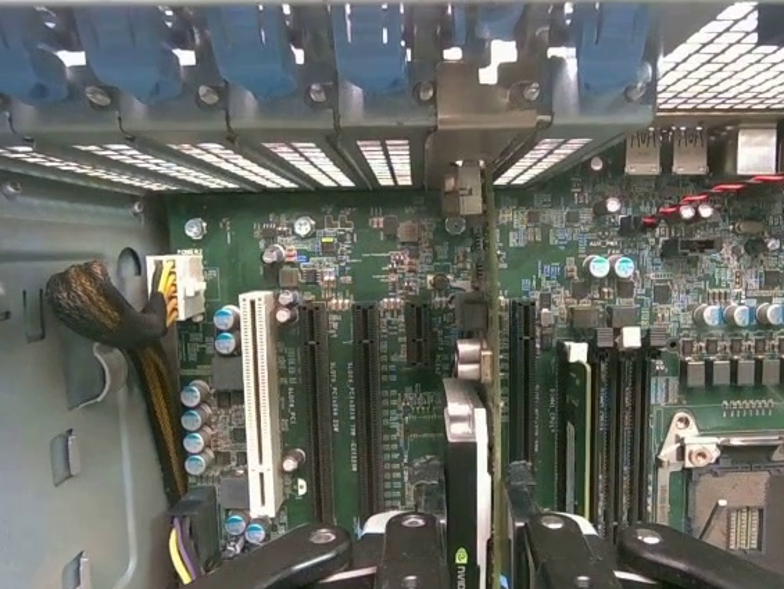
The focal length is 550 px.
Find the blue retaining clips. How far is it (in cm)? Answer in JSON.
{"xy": [375, 45], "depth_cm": 9.0}
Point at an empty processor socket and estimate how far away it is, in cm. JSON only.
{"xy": [744, 496], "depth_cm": 22.6}
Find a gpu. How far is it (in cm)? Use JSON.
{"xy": [468, 475], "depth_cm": 14.1}
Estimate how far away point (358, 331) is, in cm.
21.2
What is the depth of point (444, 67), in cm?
10.1
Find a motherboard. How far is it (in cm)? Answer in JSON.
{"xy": [693, 260], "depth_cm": 21.9}
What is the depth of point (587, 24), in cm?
9.1
